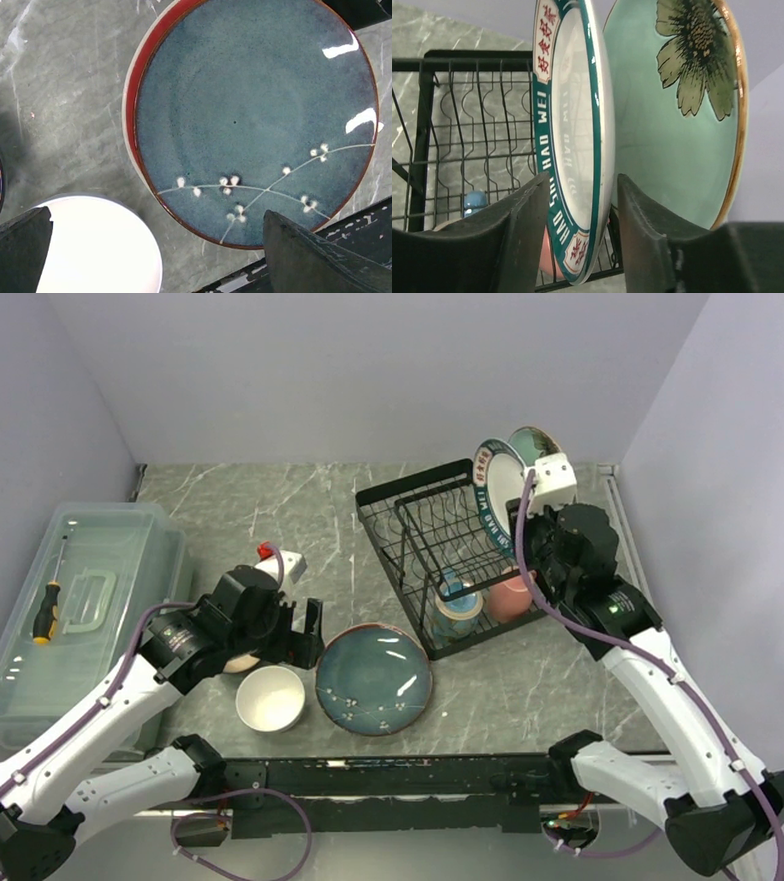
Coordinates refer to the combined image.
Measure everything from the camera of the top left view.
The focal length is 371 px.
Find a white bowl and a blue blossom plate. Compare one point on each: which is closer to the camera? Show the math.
White bowl: pixel (100, 270), depth ≈ 28.3 cm
Blue blossom plate: pixel (253, 104), depth ≈ 31.6 cm
Depths: 28.3 < 31.6
Closer to the camera: white bowl
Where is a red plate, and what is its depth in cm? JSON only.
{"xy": [140, 54], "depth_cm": 27.8}
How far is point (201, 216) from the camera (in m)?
0.30
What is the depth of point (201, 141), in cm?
30.8
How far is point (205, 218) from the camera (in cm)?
30.6
